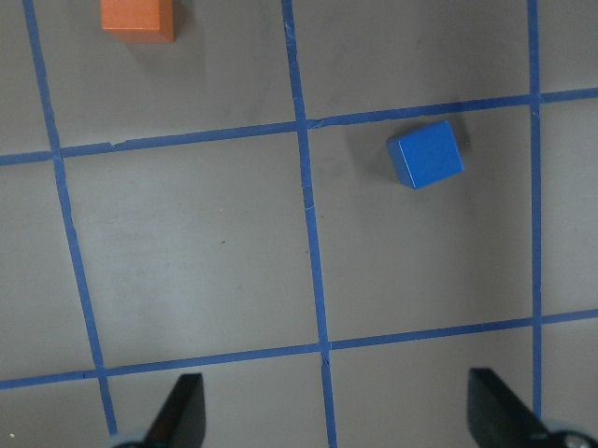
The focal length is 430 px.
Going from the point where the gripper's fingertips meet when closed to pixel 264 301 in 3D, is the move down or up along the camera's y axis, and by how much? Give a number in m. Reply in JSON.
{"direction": "down", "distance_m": 0.026}

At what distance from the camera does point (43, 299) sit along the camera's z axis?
0.458 meters

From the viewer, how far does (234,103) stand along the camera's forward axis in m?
0.429

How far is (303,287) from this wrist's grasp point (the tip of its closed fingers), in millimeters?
306

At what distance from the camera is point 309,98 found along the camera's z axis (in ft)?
1.413

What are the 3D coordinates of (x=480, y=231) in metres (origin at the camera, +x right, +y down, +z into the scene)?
(0.191, 0.007, 0.461)

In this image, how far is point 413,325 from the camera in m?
0.478

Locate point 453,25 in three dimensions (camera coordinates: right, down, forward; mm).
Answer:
(149, -194, 423)

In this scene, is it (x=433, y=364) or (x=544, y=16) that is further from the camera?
(x=433, y=364)

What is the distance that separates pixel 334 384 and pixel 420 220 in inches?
8.09

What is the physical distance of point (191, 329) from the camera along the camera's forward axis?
1.543ft

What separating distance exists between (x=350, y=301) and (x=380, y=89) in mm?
222

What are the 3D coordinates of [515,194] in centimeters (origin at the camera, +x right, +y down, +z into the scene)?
(22.5, -3.1, 45.5)

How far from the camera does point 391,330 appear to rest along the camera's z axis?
47.9 centimetres

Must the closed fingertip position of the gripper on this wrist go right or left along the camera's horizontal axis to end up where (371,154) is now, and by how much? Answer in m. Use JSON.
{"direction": "right", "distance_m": 0.060}

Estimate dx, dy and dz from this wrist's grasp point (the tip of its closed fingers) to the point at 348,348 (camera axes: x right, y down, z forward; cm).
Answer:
(4.0, 8.0, 32.0)

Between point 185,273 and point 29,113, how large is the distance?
0.719 feet

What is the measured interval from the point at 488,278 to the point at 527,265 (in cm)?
4.5

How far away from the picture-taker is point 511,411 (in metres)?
0.116

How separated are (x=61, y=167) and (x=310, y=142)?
0.251 meters

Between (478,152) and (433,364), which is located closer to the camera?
(478,152)

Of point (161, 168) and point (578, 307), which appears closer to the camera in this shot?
point (161, 168)

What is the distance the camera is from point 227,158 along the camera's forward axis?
438 mm

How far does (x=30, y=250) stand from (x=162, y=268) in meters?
0.136

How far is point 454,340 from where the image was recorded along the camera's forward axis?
0.483 metres
